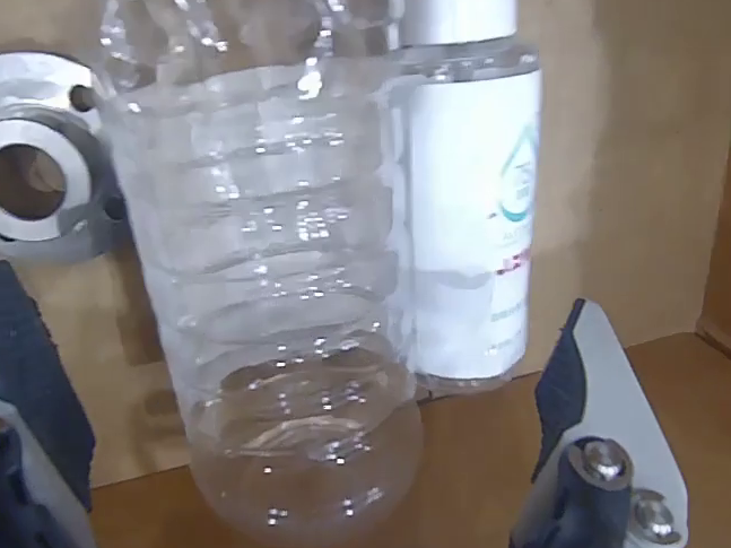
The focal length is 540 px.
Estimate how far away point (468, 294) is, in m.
0.141
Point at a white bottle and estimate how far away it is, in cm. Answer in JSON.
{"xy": [475, 101], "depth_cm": 12.3}
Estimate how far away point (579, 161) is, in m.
0.175
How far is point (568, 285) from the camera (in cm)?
19.5
